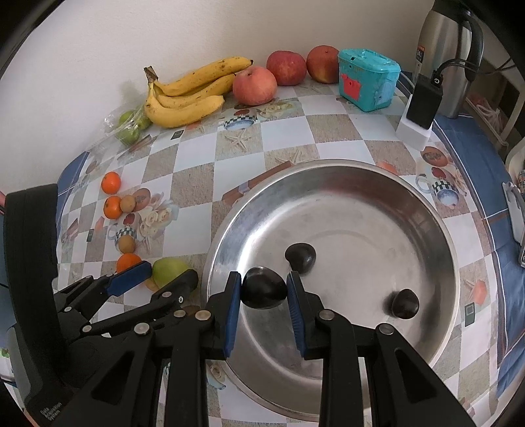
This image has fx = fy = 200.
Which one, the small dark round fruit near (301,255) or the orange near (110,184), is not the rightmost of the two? the orange
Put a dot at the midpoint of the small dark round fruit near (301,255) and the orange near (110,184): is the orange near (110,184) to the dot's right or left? left
